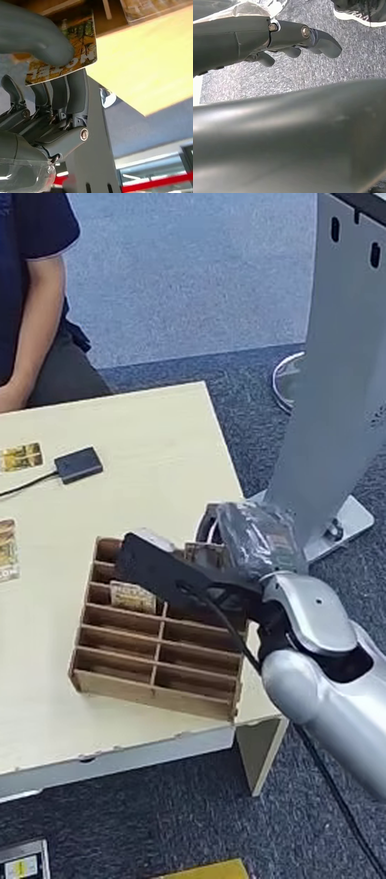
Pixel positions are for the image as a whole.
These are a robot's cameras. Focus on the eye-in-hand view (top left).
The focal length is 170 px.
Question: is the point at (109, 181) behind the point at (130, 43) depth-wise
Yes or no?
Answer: Yes

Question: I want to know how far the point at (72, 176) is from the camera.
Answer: Roughly 66.4 centimeters

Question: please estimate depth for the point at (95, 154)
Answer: Roughly 78.3 centimeters

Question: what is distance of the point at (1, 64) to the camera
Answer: Roughly 118.3 centimeters

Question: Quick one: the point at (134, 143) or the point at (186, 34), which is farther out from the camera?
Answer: The point at (134, 143)

